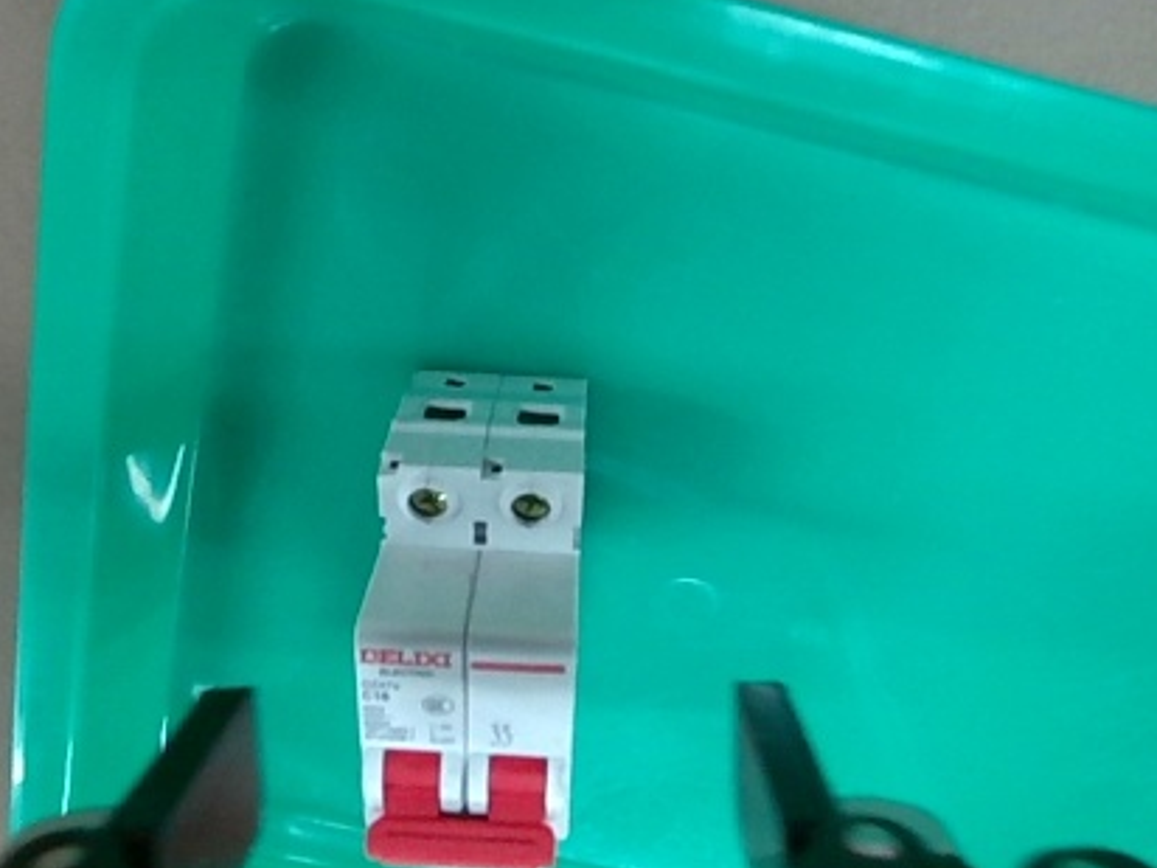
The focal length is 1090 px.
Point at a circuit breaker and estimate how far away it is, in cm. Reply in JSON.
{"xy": [467, 619], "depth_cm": 17.4}
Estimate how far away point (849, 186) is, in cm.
20.5
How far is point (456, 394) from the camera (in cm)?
21.4
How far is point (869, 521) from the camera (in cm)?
23.4
